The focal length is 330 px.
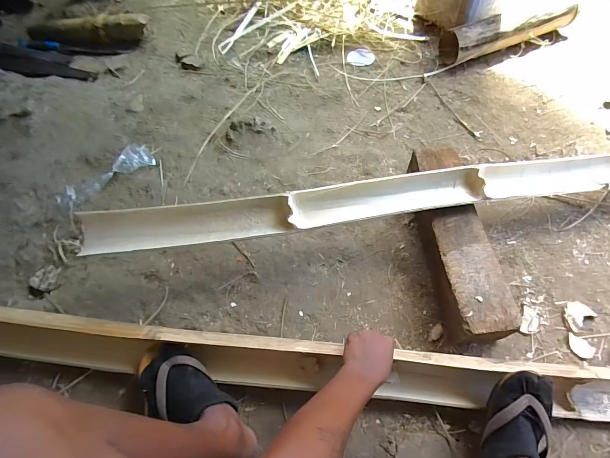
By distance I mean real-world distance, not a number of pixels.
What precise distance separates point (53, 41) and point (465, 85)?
137.7 centimetres

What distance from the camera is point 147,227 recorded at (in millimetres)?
670

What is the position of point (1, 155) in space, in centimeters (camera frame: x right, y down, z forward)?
(-78.5, -18.9, 94.1)

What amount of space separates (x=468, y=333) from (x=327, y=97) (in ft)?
2.607

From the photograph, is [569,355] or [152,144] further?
[152,144]

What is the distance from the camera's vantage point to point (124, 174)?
2.972ft

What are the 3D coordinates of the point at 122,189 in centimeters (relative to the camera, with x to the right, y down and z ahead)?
(-45.9, -9.8, 89.2)

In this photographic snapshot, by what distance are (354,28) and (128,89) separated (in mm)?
770

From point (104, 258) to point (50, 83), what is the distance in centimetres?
71.6

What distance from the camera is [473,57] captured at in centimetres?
102.0

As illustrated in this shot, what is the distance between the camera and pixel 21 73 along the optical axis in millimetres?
1186

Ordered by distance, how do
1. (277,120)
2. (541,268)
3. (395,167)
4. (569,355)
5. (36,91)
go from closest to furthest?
1. (569,355)
2. (541,268)
3. (395,167)
4. (277,120)
5. (36,91)

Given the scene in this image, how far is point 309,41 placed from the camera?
115.8cm

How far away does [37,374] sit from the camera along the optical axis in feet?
2.239

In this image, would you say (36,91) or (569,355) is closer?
(569,355)

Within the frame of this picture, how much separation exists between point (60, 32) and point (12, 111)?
0.358 meters

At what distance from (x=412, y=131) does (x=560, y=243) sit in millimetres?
467

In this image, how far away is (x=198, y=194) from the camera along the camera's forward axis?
2.805 ft

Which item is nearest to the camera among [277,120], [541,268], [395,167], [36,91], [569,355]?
[569,355]

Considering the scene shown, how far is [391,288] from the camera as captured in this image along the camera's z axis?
2.369 ft

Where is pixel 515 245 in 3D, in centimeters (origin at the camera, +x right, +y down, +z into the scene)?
(48.7, 3.9, 73.6)

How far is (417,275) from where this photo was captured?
730mm

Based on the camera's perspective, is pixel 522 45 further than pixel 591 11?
No
